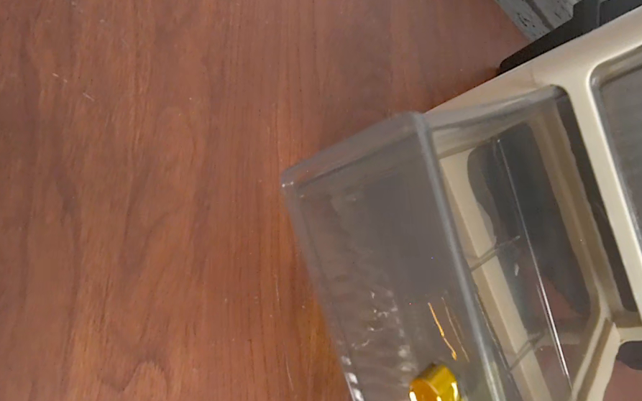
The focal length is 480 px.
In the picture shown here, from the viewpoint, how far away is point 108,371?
20.1 centimetres

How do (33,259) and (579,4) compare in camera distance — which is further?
(579,4)

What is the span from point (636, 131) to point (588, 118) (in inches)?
0.76

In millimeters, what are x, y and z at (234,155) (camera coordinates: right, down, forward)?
(-42, -20, 262)

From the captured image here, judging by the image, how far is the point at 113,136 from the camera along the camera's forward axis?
0.23 metres

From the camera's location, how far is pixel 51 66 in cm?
21.9

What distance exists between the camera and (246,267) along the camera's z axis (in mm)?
252

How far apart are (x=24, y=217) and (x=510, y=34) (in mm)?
500

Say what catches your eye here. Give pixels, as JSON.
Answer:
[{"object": "clear drawer", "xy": [386, 284]}]

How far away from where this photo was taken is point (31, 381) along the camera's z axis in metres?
0.19

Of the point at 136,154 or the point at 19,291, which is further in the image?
the point at 136,154

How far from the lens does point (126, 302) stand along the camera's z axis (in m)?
0.21

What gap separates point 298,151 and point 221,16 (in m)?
0.08

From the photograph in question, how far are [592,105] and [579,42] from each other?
25 mm

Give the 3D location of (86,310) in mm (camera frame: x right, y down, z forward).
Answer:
(-89, 41, 203)

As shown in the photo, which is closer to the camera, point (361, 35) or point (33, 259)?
point (33, 259)

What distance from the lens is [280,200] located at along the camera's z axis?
0.28 meters

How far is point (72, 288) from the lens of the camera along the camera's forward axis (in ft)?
0.66
